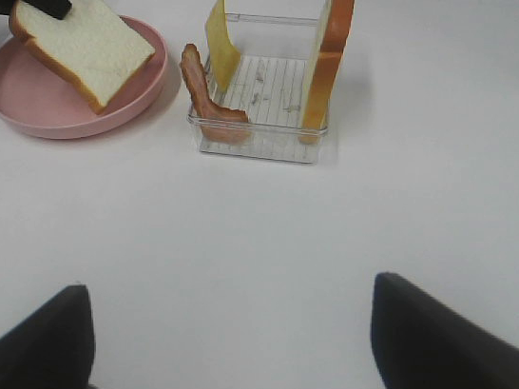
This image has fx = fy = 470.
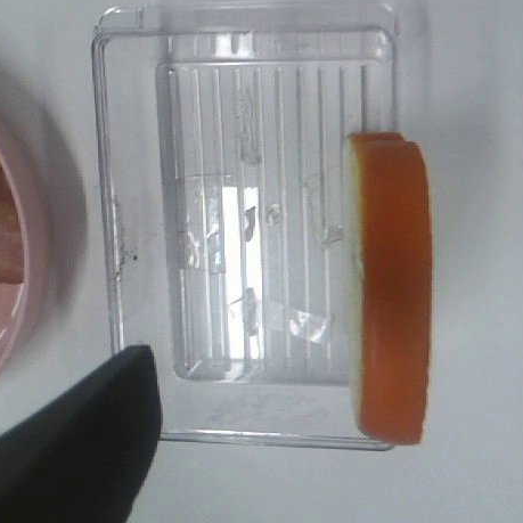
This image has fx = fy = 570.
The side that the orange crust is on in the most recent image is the right.
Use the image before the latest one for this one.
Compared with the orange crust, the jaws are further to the right in the image.
